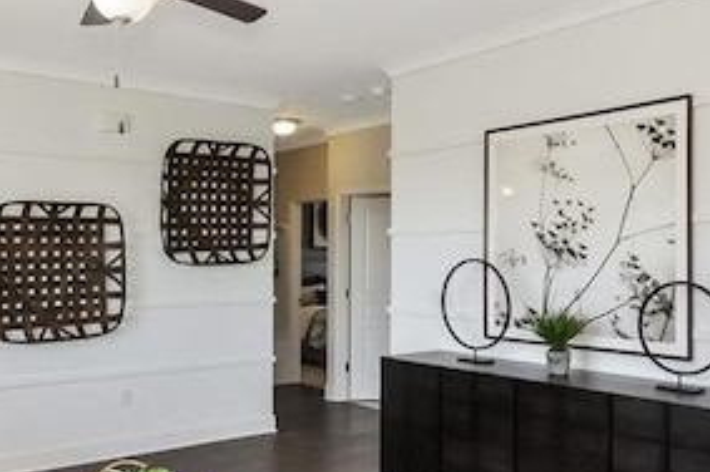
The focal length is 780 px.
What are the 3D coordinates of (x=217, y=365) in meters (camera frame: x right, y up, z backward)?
(-1.04, -0.97, -5.72)

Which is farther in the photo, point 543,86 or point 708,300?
point 543,86

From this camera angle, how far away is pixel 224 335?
5792 mm

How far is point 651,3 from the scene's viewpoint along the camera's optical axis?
3714 millimetres

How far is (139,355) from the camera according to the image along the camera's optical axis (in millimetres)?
5327

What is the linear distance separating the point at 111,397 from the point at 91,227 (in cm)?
117

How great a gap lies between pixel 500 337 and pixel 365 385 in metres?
3.46

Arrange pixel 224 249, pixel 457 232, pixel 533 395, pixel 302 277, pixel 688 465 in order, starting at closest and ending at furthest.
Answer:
pixel 688 465 < pixel 533 395 < pixel 457 232 < pixel 224 249 < pixel 302 277

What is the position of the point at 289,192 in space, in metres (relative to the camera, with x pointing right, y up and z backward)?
(-0.71, 0.45, -8.33)

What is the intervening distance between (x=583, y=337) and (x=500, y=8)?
67.0 inches

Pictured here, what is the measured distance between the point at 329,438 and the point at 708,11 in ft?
12.7

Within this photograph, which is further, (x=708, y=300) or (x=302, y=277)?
(x=302, y=277)

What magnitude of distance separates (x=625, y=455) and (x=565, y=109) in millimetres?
1758

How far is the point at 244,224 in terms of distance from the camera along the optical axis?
230 inches

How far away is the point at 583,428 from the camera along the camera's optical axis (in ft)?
11.3

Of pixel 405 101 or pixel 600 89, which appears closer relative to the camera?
pixel 600 89

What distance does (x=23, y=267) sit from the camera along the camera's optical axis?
4.81 m

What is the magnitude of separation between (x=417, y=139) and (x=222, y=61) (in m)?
1.34

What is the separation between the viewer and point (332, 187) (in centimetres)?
762

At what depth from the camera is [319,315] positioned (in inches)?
348

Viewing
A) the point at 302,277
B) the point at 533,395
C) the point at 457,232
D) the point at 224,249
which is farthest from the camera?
the point at 302,277

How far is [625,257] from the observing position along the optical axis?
3.77 metres

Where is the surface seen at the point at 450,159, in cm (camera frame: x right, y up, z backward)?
(56, 45, -471)
